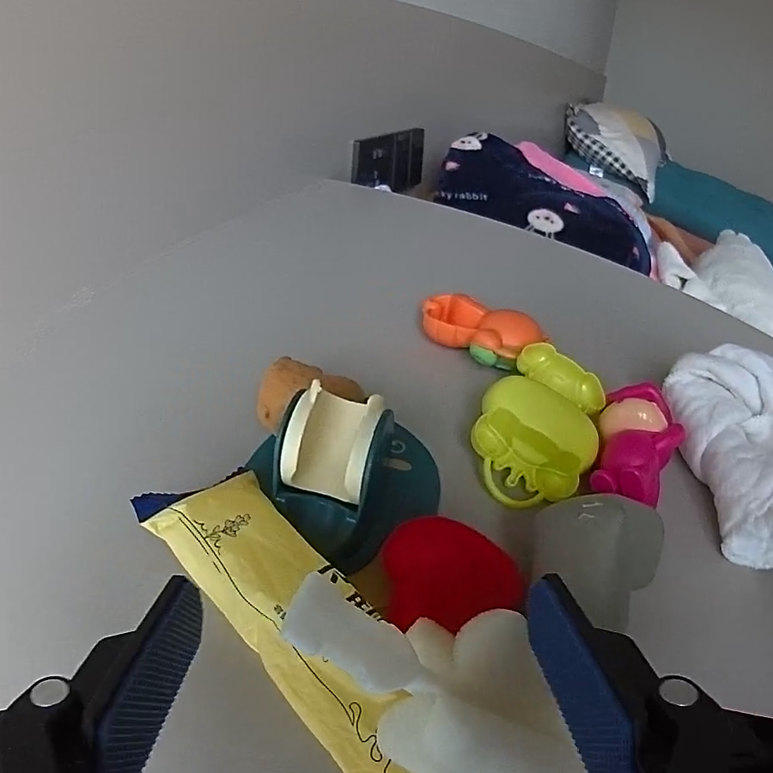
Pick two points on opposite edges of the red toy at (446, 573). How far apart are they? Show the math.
True size ≈ 4.3 cm
Opposite edges: (386, 580), (518, 566)
Apparent size = √((518 - 386)² + (580 - 566)²) = 133 px
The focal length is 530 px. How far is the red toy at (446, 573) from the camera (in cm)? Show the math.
Distance = focal length × true size / apparent size = 530 × 4.3 / 133 = 17.1 cm
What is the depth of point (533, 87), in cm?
100.1
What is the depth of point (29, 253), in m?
0.261
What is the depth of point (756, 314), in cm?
82.7
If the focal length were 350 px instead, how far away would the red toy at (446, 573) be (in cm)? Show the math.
Distance = focal length × true size / apparent size = 350 × 4.3 / 133 = 11.3 cm
